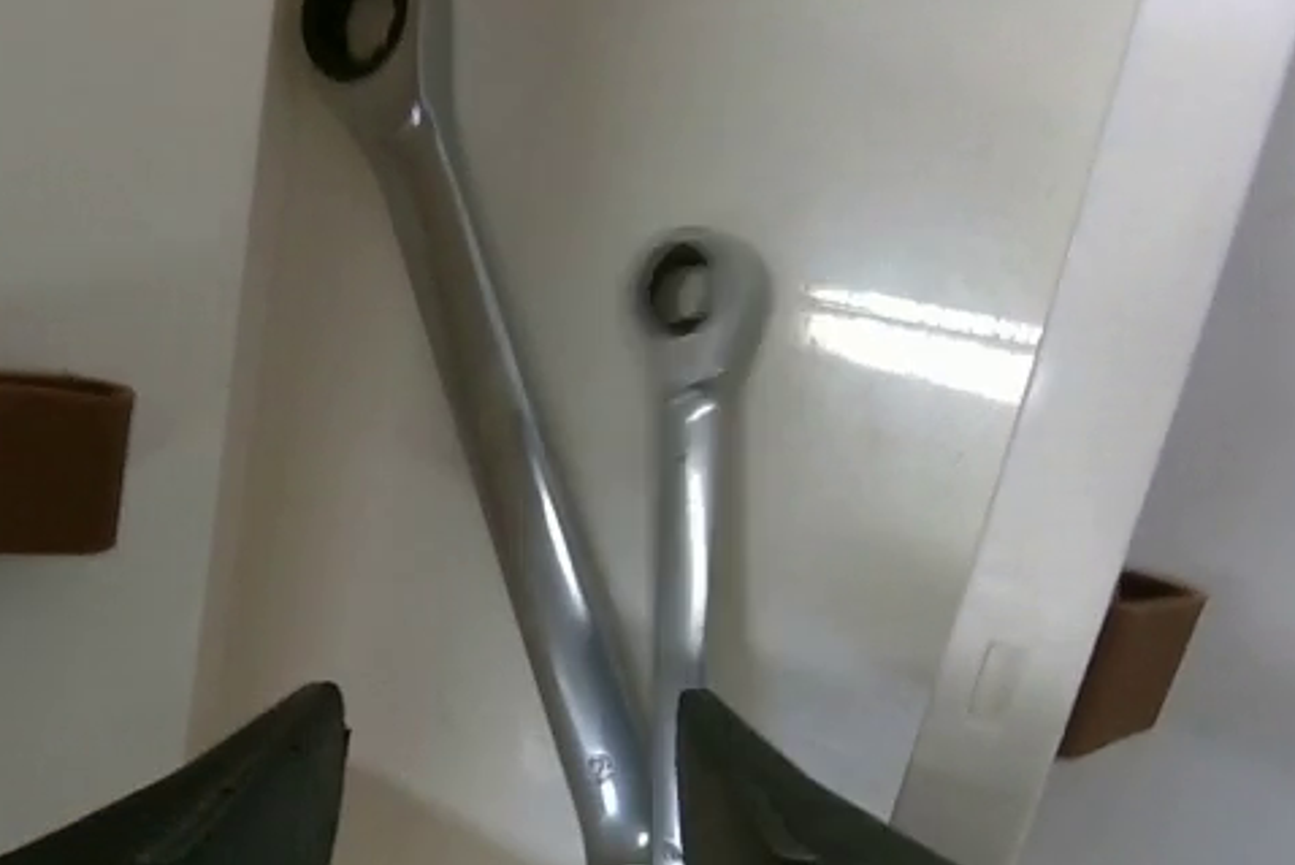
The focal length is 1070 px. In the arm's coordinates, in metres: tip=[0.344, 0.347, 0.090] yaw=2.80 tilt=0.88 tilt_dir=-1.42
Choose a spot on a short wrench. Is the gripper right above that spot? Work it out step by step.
Short wrench: pixel (686, 557)
Where the gripper would land: (697, 634)
Offset right in the image ≈ -0.003 m
Offset up in the image ≈ 0.015 m
Image right, in the arm's axes = (cos(yaw), sin(yaw)) = (cos(2.80), sin(2.80)) = (-0.942, 0.335)
Image up, in the arm's axes = (-sin(yaw), cos(yaw)) = (-0.335, -0.942)
Move = offset right × image right + offset up × image up = -0.003 × (-0.942, 0.335) + 0.015 × (-0.335, -0.942) = (-0.002, -0.015) m
New position = tip + move = (0.344, 0.347) + (-0.002, -0.015) = (0.342, 0.332) m
Length of the move = √((-0.002)² + (-0.015)²) = 0.015 m
Lined up (within 0.02 m)? 0.015 < 0.02, so yes
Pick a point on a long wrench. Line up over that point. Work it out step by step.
Long wrench: pixel (499, 451)
Where the gripper would land: (697, 634)
Offset right in the image ≈ -0.039 m
Offset up in the image ≈ 0.036 m
Image right, in the arm's axes = (cos(yaw), sin(yaw)) = (cos(2.80), sin(2.80)) = (-0.942, 0.335)
Image up, in the arm's axes = (-sin(yaw), cos(yaw)) = (-0.335, -0.942)
Move = offset right × image right + offset up × image up = -0.039 × (-0.942, 0.335) + 0.036 × (-0.335, -0.942) = (0.025, -0.047) m
New position = tip + move = (0.344, 0.347) + (0.025, -0.047) = (0.369, 0.300) m
Length of the move = √(0.025² + (-0.047)²) = 0.053 m
Lined up to begin with (within 0.02 m)? 0.053 ≥ 0.02, so no
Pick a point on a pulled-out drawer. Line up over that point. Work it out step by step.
Pulled-out drawer: pixel (930, 177)
Where the gripper would land: (697, 634)
Offset right in the image ≈ 0.041 m
Offset up in the image ≈ 0.081 m
Image right, in the arm's axes = (cos(yaw), sin(yaw)) = (cos(2.80), sin(2.80)) = (-0.942, 0.335)
Image up, in the arm's axes = (-sin(yaw), cos(yaw)) = (-0.335, -0.942)
Move = offset right × image right + offset up × image up = 0.041 × (-0.942, 0.335) + 0.081 × (-0.335, -0.942) = (-0.066, -0.063) m
New position = tip + move = (0.344, 0.347) + (-0.066, -0.063) = (0.278, 0.284) m
Length of the move = √((-0.066)² + (-0.063)²) = 0.091 m
Lined up to begin with (within 0.02 m)? 0.091 ≥ 0.02, so no
